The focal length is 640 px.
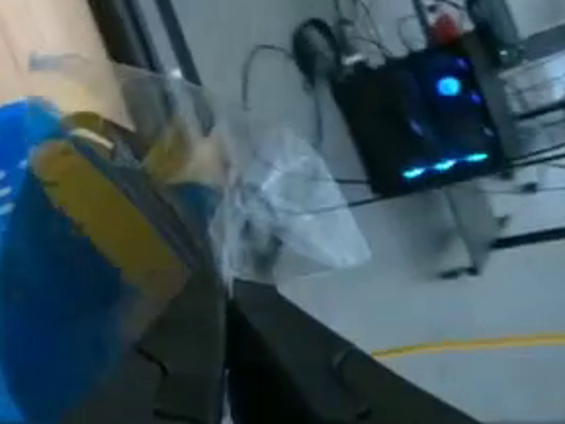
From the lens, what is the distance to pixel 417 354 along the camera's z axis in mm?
2346

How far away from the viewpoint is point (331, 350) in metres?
0.077

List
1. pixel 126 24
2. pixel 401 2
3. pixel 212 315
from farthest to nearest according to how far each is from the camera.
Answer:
pixel 401 2
pixel 126 24
pixel 212 315

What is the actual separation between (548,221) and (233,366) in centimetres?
361.4

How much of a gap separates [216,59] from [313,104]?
21.17 inches

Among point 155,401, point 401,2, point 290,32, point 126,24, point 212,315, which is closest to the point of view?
point 155,401

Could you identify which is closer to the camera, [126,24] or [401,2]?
[126,24]

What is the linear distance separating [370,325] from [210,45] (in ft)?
3.350

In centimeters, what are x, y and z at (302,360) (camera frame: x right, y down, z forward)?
(0.2, 1.7, 7.4)

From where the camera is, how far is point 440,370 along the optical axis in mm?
2458

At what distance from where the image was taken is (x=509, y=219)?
11.102 ft

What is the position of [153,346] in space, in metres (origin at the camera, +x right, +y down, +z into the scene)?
(-0.015, 0.016, 0.074)

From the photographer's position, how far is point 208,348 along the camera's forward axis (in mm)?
75

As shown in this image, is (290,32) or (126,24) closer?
(126,24)

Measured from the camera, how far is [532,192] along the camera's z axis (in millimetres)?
3480

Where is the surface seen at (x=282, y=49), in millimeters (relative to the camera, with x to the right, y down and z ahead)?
(-7, -581, 2296)

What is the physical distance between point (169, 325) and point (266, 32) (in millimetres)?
2253

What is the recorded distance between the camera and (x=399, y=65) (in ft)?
7.984

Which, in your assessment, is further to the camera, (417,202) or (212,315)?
(417,202)

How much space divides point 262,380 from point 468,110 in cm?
244.8

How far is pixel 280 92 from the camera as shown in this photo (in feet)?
7.177

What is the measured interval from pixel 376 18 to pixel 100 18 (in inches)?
108.39

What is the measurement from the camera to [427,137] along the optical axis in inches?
97.37
